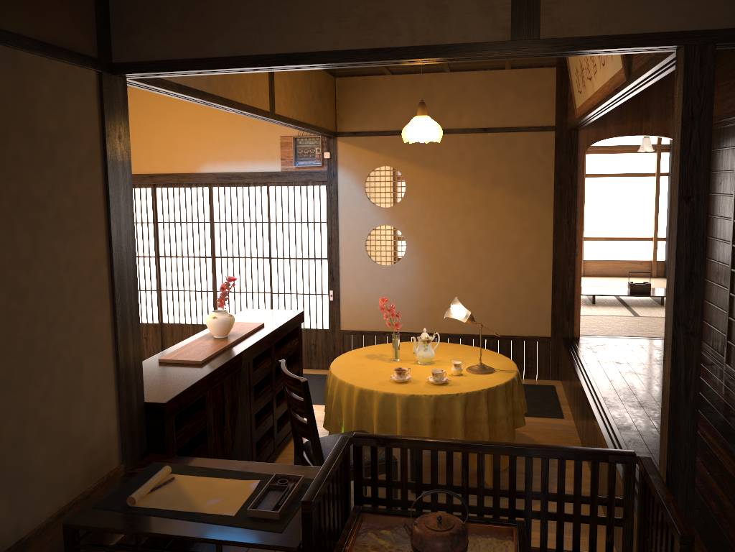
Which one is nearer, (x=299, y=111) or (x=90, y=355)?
(x=90, y=355)

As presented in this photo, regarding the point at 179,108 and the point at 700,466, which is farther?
the point at 179,108

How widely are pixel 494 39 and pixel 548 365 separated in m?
4.57

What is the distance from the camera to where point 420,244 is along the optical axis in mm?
6445

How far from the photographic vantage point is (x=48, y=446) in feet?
7.73

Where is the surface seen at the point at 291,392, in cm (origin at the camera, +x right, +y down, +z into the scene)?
(-42, 75, 354)

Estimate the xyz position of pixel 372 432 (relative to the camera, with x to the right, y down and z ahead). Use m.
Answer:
(0.03, 1.09, 3.99)

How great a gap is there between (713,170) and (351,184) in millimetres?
3342

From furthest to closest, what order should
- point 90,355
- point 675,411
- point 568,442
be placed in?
point 568,442, point 90,355, point 675,411

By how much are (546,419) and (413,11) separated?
3.90m

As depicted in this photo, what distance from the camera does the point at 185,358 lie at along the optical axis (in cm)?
364

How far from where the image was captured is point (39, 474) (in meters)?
2.31

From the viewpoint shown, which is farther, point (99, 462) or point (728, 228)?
point (728, 228)

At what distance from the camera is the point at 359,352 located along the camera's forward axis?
4.84 meters

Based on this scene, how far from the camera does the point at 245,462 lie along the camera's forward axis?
2760 mm

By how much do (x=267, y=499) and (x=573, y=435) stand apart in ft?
10.7

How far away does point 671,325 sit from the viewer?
93.8 inches

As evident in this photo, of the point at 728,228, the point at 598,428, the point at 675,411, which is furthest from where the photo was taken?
the point at 728,228

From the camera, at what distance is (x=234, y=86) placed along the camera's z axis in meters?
3.97

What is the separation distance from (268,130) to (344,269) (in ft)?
5.40

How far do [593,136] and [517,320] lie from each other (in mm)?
1908

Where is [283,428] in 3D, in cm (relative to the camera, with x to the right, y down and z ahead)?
(-62, 125, 469)

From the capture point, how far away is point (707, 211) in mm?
2300
